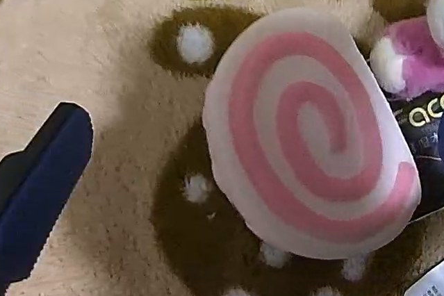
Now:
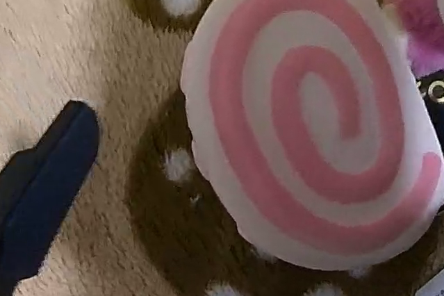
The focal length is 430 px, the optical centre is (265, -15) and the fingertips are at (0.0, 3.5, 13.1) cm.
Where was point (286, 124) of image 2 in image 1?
[289, 143]
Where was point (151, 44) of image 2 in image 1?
[171, 87]
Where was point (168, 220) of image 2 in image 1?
[188, 235]
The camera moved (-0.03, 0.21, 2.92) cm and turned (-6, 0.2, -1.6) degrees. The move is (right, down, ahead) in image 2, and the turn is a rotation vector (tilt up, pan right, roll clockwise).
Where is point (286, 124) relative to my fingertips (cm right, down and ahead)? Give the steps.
Same point in image 1: (289, 143)
Lens distortion: too large to triangulate
Estimated depth ≈ 8.7 cm
Right of the camera = (x - centre x) · depth / focal length = (286 - 265) · 8.7 / 430 = 0.4 cm
Down from the camera = (y - centre y) · depth / focal length = (124 - (-15)) · 8.7 / 430 = 2.8 cm
Offset = (right, down, depth) - fingertips = (0.4, 2.8, 8.7) - (0.0, 3.5, 13.1) = (0.4, -0.7, -4.4) cm
Would closing now pinch that exact spot? maybe
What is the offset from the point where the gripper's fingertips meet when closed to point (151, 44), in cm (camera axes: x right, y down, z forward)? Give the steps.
Same point in image 1: (171, 87)
Lens distortion: small
Without the rotation = (171, 87) rotated by (6, -0.2, 1.6) degrees = (169, 38)
Parallax in x = 169 - 151 = 18 px
Pixels from centre = 169 - 265 = -96 px
Depth = (focal length · move right - pixels from centre · move ahead) / parallax = (430 · (-0.03) - (-96) · 2.92) / 18 = (-12.9 - (-280.32)) / 18 = 267.42 / 18 = 14.9 cm
Right of the camera = (x - centre x) · depth / focal length = (151 - 265) · 14.9 / 430 = -4.0 cm
Down from the camera = (y - centre y) · depth / focal length = (44 - (-15)) · 14.9 / 430 = 2.0 cm
Offset = (right, down, depth) - fingertips = (-4.0, 2.0, 14.9) - (0.0, 3.5, 13.1) = (-4.0, -1.5, 1.8) cm
Would closing now pinch that exact spot? no
